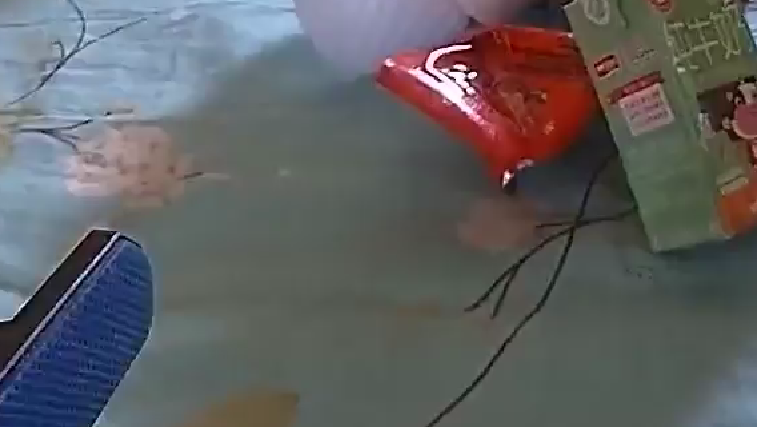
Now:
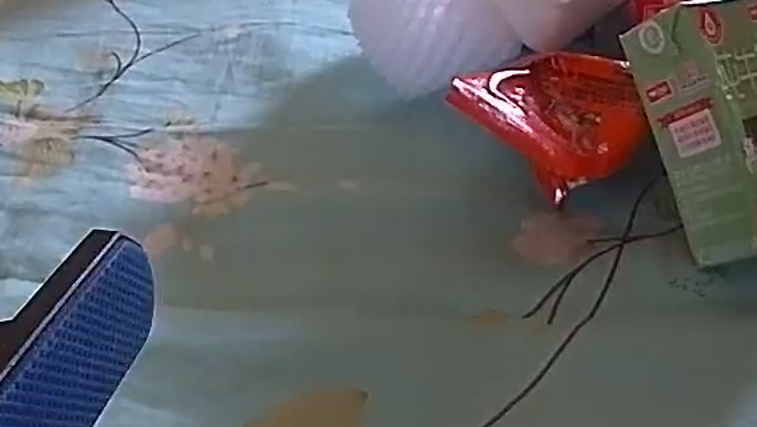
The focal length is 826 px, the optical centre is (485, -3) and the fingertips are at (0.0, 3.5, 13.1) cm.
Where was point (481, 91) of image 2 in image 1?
[416, 70]
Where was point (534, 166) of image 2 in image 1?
[478, 148]
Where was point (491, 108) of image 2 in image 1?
[427, 88]
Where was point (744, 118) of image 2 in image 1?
[698, 91]
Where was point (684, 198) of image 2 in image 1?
[637, 178]
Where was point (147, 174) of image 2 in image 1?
[85, 167]
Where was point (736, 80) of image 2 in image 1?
[689, 51]
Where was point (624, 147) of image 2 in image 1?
[571, 125]
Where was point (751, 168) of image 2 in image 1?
[705, 146]
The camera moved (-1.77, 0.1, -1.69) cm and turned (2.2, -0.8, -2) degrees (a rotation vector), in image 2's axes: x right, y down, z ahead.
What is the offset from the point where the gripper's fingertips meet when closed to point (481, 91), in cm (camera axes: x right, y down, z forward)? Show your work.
Match in image 1: (416, 70)
Lens distortion: small
Corrected for the turn = (416, 70) rotated by (-2.2, 0.8, 2) degrees = (424, 100)
Parallax in x = 424 - 481 = -57 px
Pixels from centre = 424 - 485 = -61 px
Depth = (focal length * move right - pixels from centre * move ahead) / parallax = (826 * (-1.77) - (-61) * (-1.69)) / (-57) = (-1462.02 - 103.09) / (-57) = -1565.11 / (-57) = 27.5 cm
Right of the camera = (x - centre x) * depth / focal length = (481 - 485) * 27.5 / 826 = -0.1 cm
Down from the camera = (y - centre y) * depth / focal length = (91 - (-3)) * 27.5 / 826 = 3.1 cm
Offset = (right, down, depth) - fingertips = (-0.1, 3.1, 27.5) - (0.0, 3.5, 13.1) = (-0.1, -0.4, 14.4) cm
Is that point where the fingertips would close? no
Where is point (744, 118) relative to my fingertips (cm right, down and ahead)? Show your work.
Match in image 1: (698, 91)
Lens distortion: too large to triangulate
Estimated depth ~ 25.6 cm
Right of the camera ~ 8.4 cm
Down from the camera ~ 3.9 cm
Offset = (right, down, depth) - fingertips = (8.4, 3.9, 25.6) - (0.0, 3.5, 13.1) = (8.4, 0.4, 12.5) cm
Is that point where the fingertips would close? no
